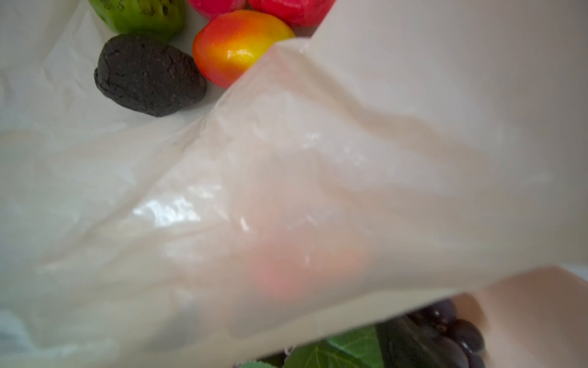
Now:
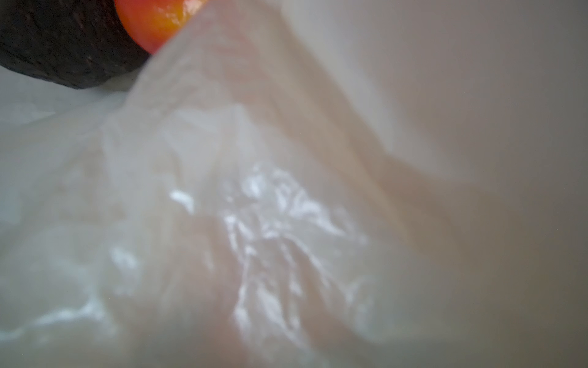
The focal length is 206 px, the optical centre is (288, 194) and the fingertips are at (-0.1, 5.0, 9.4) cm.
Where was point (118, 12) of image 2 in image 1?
[196, 66]
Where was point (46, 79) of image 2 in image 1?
[142, 111]
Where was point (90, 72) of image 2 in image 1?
[171, 105]
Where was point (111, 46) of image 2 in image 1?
[187, 87]
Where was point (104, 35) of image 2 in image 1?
[184, 81]
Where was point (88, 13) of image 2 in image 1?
[178, 69]
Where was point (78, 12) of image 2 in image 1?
[172, 69]
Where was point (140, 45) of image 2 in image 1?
[213, 83]
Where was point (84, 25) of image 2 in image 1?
[175, 76]
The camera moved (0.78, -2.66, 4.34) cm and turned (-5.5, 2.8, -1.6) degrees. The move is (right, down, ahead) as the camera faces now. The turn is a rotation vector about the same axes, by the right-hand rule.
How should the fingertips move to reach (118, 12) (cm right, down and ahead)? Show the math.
In image 1: (196, 66)
Lens distortion: small
Without the rotation = (196, 66) rotated by (5.5, -2.8, 1.6) degrees = (181, 30)
Disparity in x = 181 - 118 = 63 px
Pixels from centre = 181 - 288 = -107 px
Depth = (focal length · move right - pixels from centre · move ahead) / disparity = (206 · 0.78 - (-107) · 4.34) / 63 = (160.68 - (-464.38)) / 63 = 625.06 / 63 = 9.9 cm
Right of the camera ≈ -8.2 cm
Down from the camera ≈ -8.3 cm
Offset = (right, down, depth) - fingertips = (-8.2, -8.3, 9.9) - (-0.1, 5.0, 9.4) = (-8.1, -13.3, 0.5) cm
Would closing now pinch that exact spot? no
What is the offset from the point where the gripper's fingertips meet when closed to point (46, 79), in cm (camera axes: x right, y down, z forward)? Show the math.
In image 1: (142, 111)
Lens distortion: small
Without the rotation = (142, 111) rotated by (5.5, -2.8, 1.6) degrees = (122, 79)
Disparity in x = 122 - 46 = 76 px
Pixels from centre = 122 - 288 = -166 px
Depth = (focal length · move right - pixels from centre · move ahead) / disparity = (206 · 0.78 - (-166) · 4.34) / 76 = (160.68 - (-720.44)) / 76 = 881.12 / 76 = 11.6 cm
Right of the camera ≈ -13.6 cm
Down from the camera ≈ -6.1 cm
Offset = (right, down, depth) - fingertips = (-13.6, -6.1, 11.6) - (-0.1, 5.0, 9.4) = (-13.5, -11.1, 2.2) cm
Would closing now pinch that exact spot? no
